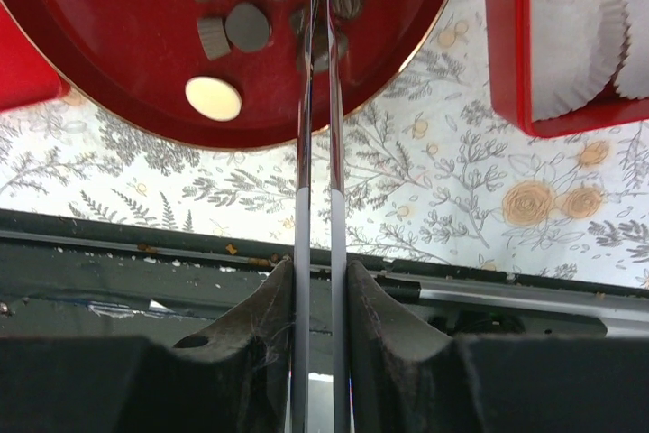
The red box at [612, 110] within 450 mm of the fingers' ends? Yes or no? yes
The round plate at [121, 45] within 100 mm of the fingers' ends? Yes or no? no
